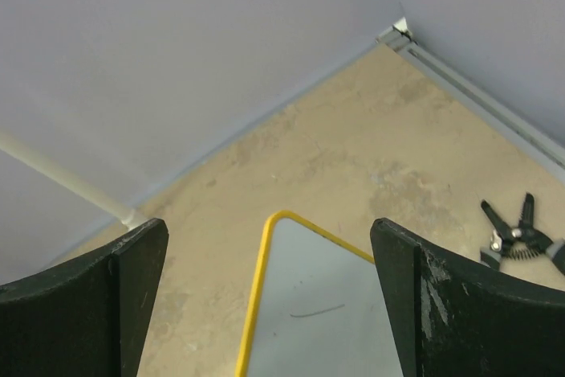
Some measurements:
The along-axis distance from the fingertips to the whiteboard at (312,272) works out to 4.5 cm.
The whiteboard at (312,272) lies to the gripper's right.
